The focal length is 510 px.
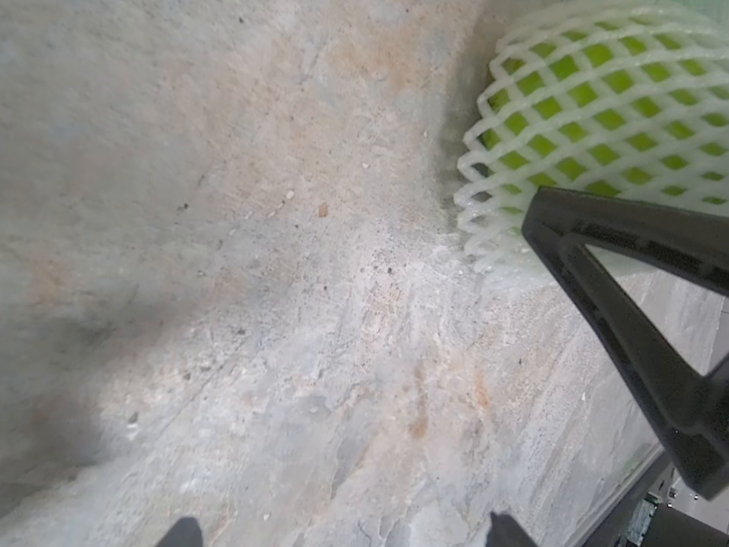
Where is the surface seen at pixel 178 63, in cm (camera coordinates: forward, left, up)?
(9.5, 3.6, 3.8)

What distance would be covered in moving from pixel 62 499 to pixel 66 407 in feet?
0.06

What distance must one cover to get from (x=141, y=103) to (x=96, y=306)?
0.04 meters

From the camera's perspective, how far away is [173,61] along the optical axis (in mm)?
94

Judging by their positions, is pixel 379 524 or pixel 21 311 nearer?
pixel 21 311

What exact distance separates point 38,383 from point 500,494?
0.22 m

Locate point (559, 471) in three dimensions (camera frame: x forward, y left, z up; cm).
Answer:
(30.6, -11.4, -10.8)

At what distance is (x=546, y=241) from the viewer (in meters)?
0.16

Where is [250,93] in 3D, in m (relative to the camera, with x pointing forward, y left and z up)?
(0.107, 0.025, 0.037)

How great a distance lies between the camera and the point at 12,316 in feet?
0.28

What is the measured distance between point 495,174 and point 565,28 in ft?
0.15

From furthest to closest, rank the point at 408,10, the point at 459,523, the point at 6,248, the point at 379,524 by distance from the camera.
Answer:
the point at 459,523 → the point at 379,524 → the point at 408,10 → the point at 6,248

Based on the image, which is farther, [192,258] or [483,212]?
[483,212]

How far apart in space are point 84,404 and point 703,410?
14.8cm

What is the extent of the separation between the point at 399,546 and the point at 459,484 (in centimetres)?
3.8

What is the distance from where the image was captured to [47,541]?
9.9cm

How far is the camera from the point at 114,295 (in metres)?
0.10

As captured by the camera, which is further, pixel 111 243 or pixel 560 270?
pixel 560 270

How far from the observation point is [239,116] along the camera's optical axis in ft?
0.35

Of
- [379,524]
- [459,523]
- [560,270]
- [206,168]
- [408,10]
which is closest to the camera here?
[206,168]

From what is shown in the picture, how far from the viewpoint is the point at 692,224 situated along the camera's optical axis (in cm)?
12.9

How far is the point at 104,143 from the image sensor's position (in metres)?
0.09

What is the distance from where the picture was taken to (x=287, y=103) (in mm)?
115
